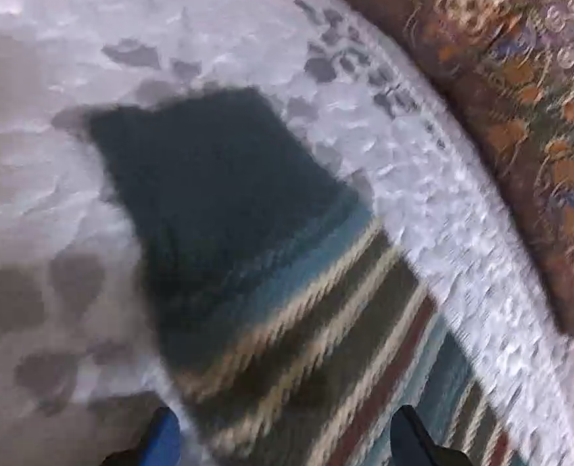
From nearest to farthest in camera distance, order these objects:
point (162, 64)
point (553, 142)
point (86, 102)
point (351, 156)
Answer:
point (86, 102) → point (162, 64) → point (351, 156) → point (553, 142)

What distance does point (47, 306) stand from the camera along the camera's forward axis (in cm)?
9.6

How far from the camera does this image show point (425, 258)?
0.224 m

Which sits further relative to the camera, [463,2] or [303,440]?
[463,2]

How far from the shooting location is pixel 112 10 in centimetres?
17.3

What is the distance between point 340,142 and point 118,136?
0.415ft

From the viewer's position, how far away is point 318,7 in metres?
0.330

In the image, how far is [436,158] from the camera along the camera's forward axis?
30.2cm

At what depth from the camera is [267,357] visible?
13.0cm

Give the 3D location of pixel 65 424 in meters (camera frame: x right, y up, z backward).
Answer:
(-0.058, -0.047, -0.084)

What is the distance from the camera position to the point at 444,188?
11.18 inches

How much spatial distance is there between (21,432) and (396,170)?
23.7 centimetres

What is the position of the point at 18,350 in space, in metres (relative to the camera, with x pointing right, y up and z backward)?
(-0.071, -0.028, -0.086)

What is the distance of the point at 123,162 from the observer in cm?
13.5

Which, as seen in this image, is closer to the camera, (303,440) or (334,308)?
(303,440)

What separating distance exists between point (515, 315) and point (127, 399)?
295mm

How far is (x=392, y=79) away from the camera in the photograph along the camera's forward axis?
0.327 meters

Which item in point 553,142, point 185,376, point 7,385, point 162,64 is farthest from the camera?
point 553,142

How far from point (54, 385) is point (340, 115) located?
210 mm

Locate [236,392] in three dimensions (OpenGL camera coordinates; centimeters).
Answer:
(-1.6, -4.9, -11.8)

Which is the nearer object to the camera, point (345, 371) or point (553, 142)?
point (345, 371)

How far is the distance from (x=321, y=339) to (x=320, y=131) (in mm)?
119

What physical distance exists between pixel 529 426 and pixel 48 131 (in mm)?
337
